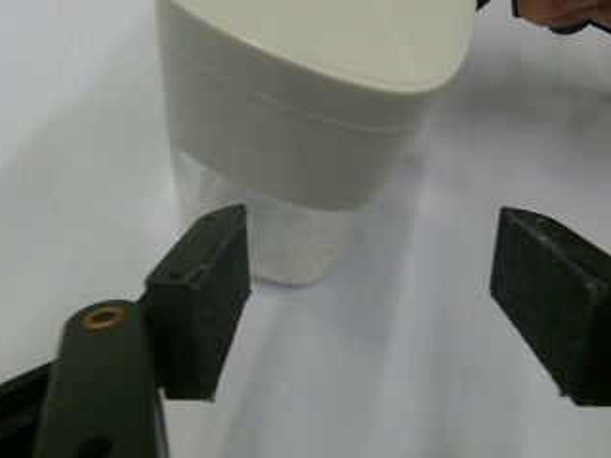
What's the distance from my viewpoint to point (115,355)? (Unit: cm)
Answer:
6.3 centimeters
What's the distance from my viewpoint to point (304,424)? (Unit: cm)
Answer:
15.6 centimeters
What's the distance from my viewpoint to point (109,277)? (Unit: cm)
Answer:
16.9 centimeters
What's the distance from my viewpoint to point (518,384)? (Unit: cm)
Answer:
17.8 centimeters
